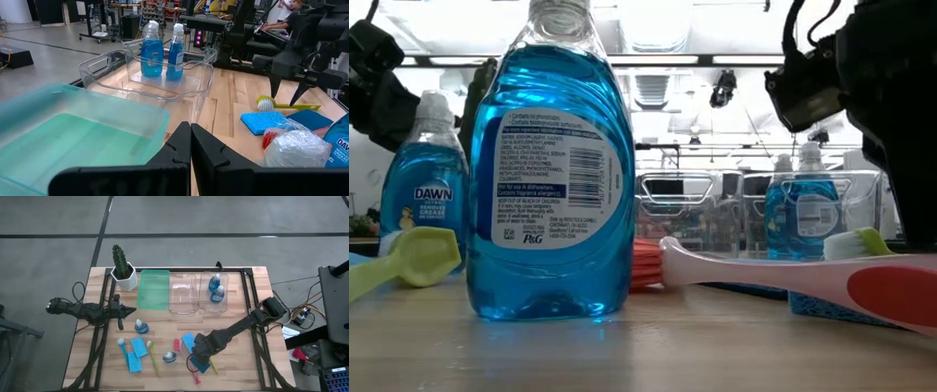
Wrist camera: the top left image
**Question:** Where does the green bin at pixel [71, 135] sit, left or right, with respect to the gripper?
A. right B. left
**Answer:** B

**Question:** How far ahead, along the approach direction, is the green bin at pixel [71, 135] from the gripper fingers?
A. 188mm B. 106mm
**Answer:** A

